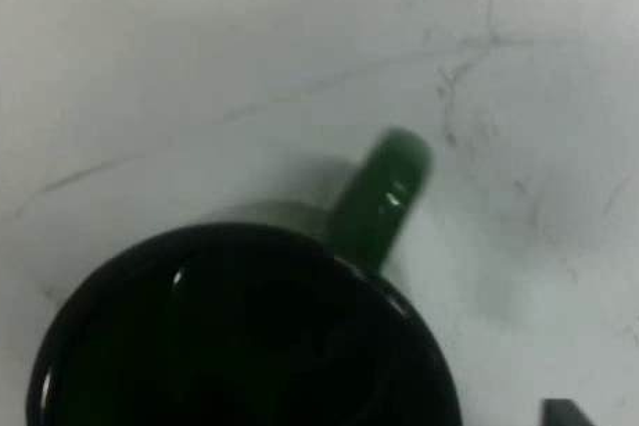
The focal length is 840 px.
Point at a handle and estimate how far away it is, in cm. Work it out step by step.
Location: (374, 204)
Endpoints: (351, 181), (408, 211)
Span in pixels = √((408 − 351)² + (211 − 181)²) = 64 px
True span ≈ 1.7 cm
Distance from the camera = focal length × true span / span in pixels = 840 × 1.7 / 64 = 22.3 cm
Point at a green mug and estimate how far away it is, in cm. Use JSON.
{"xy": [226, 355], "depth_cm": 22.1}
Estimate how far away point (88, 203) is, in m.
0.25
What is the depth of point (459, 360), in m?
0.25
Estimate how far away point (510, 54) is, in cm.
22.4
